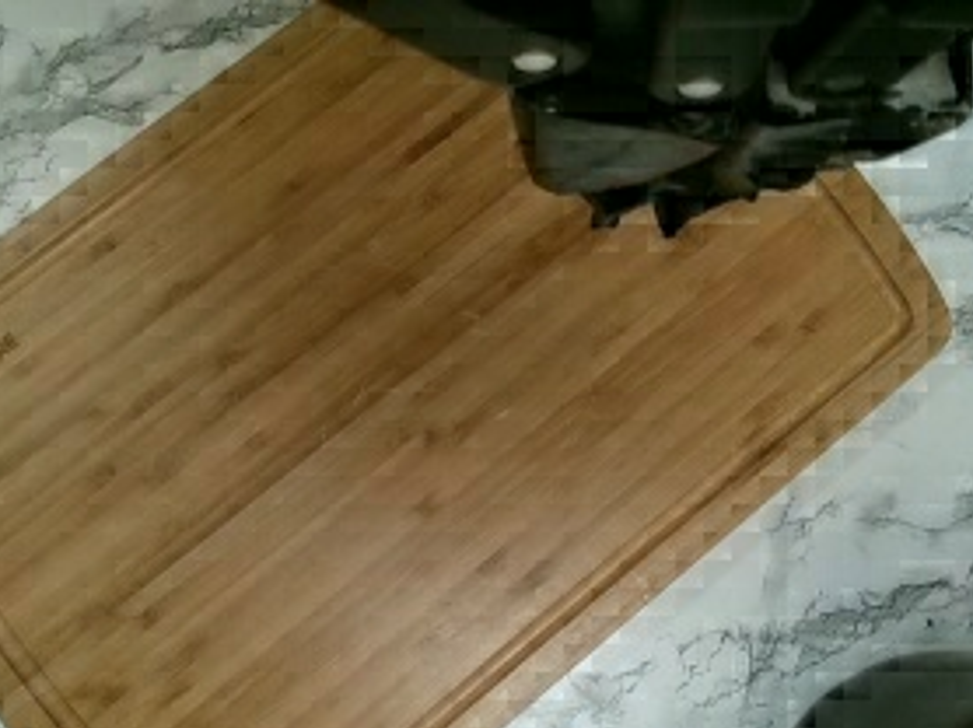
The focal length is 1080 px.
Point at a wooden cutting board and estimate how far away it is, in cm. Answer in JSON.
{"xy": [362, 474], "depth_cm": 44.8}
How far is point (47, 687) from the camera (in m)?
0.436
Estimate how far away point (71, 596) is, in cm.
44.2
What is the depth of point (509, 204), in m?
0.469
